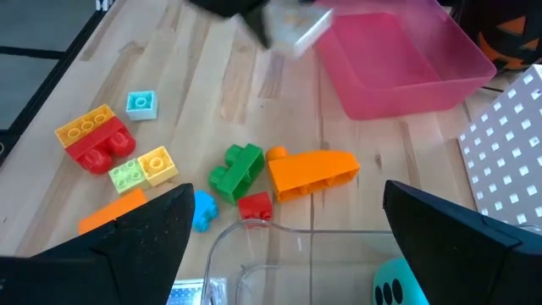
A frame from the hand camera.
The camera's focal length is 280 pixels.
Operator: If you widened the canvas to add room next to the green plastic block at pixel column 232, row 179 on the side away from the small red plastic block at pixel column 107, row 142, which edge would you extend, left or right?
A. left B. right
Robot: B
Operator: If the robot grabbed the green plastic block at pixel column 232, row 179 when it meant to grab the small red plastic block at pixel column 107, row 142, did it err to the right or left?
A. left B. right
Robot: B
